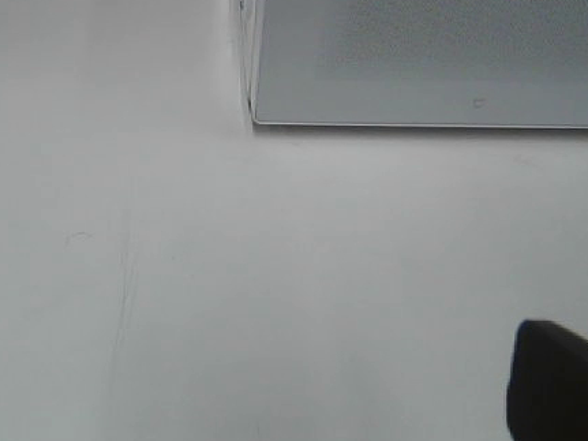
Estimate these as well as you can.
- What depth would a depth sensor at the camera report for pixel (448, 243)?
- 48.6 cm.
- What depth does the camera see pixel (68, 176) at?
- 49.3 cm.
- Which has the larger depth value, pixel (74, 438) or pixel (570, 428)?
- Pixel (74, 438).
- What's the depth to pixel (557, 22)?
- 48.4 cm.
- What distance is pixel (348, 26) from the camera at?
- 46.9 cm.
